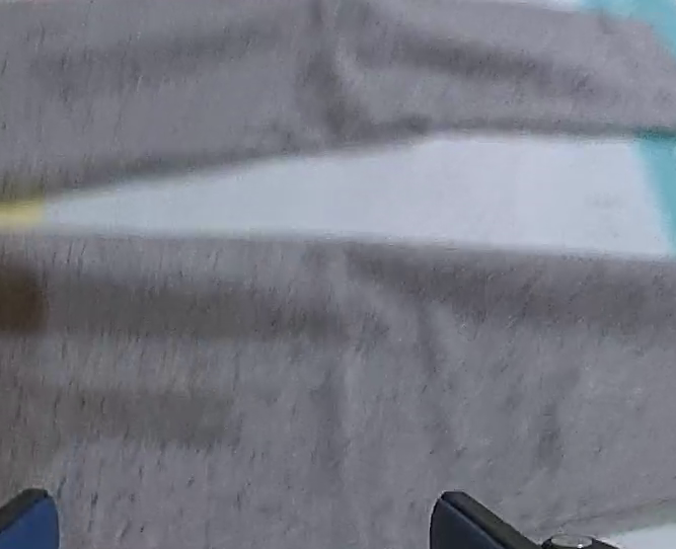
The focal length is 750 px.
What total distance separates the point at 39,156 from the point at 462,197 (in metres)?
0.24

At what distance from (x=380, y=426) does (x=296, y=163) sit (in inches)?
6.41

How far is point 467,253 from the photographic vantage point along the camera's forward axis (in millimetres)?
371

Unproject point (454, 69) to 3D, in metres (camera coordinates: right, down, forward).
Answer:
(0.077, -0.132, 0.471)

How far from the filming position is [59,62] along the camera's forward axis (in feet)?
1.42

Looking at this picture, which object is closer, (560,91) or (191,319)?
(191,319)

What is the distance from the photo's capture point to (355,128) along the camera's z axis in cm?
42.9

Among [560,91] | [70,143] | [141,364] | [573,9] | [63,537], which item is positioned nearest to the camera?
[63,537]

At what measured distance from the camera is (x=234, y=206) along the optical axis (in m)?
0.39

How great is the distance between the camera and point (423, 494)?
0.994ft

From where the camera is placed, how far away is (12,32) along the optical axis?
443 mm

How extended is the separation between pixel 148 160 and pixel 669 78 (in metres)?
0.38

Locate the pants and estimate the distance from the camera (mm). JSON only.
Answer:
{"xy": [228, 356], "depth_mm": 336}

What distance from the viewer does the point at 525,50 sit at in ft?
1.60

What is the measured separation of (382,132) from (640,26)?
0.28 meters

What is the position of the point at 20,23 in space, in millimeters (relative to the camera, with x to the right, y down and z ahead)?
(-208, -173, 455)

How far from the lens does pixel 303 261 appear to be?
35.5 centimetres

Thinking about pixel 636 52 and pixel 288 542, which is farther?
pixel 636 52
